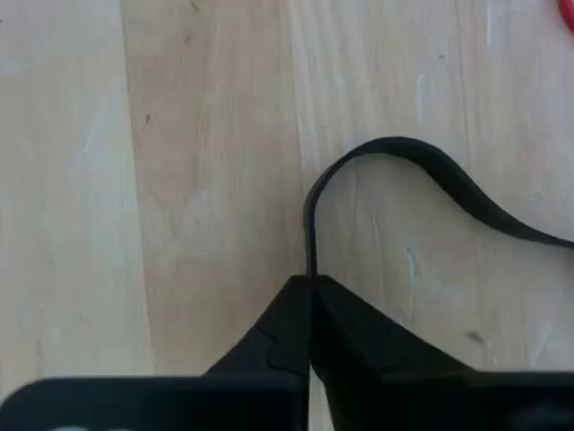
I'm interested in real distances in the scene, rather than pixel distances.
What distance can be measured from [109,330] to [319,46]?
0.10m

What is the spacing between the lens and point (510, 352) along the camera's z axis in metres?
0.11

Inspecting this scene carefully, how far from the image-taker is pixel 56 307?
11.1cm

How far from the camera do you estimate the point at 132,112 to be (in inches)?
4.33

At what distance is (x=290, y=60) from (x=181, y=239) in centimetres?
5.9

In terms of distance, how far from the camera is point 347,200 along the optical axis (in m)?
0.11

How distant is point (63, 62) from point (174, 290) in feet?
0.24

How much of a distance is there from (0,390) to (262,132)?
0.11 meters

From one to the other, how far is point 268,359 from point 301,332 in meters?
0.01

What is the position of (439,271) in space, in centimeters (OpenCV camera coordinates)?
(4.2, 1.6, 11.0)

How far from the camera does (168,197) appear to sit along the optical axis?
11.1 centimetres

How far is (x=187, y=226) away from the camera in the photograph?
111 mm

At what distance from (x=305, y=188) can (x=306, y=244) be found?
0.61 inches

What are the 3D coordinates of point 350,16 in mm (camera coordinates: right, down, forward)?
(17, -55, 109)

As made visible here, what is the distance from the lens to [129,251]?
0.11 m

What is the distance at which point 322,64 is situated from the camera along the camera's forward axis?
0.11 meters

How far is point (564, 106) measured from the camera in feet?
0.36

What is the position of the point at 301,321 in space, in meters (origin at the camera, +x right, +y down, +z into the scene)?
(0.003, 0.021, 0.077)
